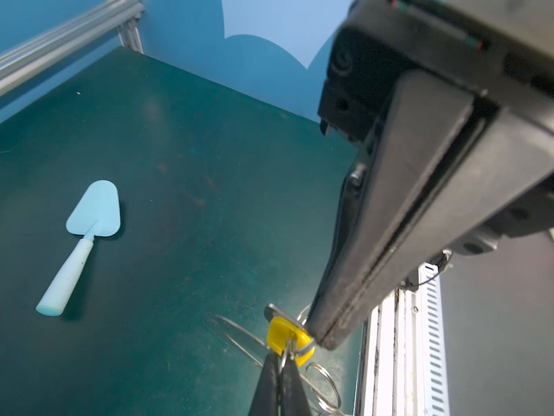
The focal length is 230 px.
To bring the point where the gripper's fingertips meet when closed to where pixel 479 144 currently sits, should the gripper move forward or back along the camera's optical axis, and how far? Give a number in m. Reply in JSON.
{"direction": "back", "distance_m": 0.028}

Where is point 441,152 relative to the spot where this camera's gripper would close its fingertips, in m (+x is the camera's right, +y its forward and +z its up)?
(0.044, -0.025, 0.074)

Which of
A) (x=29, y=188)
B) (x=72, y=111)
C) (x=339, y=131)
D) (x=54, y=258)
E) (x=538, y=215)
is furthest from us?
(x=72, y=111)

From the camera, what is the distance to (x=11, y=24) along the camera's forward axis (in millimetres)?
429

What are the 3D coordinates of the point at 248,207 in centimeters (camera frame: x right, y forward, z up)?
(-5.4, 44.1, -0.2)

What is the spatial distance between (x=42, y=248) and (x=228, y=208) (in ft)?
0.900

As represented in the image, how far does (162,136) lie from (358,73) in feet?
1.638

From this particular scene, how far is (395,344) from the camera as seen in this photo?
0.358m

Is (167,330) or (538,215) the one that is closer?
(538,215)

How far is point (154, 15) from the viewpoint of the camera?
0.601 meters

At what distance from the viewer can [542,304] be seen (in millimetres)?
453

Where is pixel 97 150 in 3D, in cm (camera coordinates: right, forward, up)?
(-33.6, 44.4, 9.8)

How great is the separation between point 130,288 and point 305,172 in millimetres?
380

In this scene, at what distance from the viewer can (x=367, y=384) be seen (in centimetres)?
31.7

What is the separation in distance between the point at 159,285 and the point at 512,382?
0.586m

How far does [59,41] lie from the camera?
1.522ft

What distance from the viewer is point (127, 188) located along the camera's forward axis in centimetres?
41.2

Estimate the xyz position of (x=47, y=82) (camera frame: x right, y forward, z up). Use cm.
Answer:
(-46.1, 49.2, 23.3)

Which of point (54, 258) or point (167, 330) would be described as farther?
point (54, 258)

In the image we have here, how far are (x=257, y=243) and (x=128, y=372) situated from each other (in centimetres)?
23.9

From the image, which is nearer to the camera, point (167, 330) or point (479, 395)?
point (167, 330)

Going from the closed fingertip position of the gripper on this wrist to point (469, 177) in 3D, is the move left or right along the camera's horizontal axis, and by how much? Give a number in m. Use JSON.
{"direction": "right", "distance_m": 0.051}

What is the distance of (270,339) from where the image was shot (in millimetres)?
105

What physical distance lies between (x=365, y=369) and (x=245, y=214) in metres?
0.303

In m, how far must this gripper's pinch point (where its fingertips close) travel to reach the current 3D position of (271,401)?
0.026

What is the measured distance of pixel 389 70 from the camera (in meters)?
0.072

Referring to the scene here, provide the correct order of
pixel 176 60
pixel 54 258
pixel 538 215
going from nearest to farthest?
pixel 538 215 → pixel 54 258 → pixel 176 60
